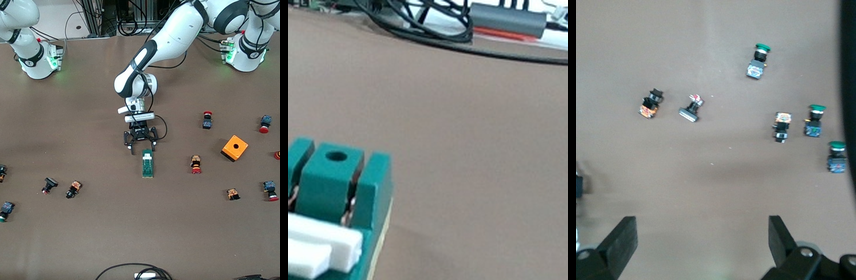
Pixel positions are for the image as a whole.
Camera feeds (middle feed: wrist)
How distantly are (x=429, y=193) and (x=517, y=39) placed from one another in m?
0.431

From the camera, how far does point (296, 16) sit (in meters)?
0.584

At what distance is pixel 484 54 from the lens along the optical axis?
1.799ft

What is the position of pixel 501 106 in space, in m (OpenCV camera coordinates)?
(0.057, -0.026, 0.421)

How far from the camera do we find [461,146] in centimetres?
34.0

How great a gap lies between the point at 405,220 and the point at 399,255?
0.091 ft

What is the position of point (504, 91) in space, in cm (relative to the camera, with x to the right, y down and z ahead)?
(6.4, -4.1, 45.6)

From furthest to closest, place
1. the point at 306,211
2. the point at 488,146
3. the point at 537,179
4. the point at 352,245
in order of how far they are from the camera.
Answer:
1. the point at 488,146
2. the point at 537,179
3. the point at 306,211
4. the point at 352,245

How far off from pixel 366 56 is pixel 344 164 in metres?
0.303

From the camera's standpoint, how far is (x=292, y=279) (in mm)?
159

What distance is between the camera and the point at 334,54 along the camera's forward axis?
1.577 ft

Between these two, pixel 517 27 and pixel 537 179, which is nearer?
pixel 537 179

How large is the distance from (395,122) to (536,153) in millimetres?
96

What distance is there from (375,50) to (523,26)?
0.748 feet

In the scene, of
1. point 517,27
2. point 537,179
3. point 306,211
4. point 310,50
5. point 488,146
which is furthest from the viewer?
point 517,27

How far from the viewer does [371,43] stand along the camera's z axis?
0.531 m

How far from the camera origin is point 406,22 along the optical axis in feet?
1.930

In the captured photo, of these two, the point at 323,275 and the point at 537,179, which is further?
the point at 537,179

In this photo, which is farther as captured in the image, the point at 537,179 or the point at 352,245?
the point at 537,179

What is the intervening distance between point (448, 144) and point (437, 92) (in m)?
0.095

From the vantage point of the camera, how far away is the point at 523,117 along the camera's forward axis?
15.98 inches

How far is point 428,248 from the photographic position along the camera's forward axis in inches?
9.25

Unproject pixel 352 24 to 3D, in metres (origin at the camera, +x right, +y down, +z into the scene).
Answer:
(-0.086, -0.130, 0.588)
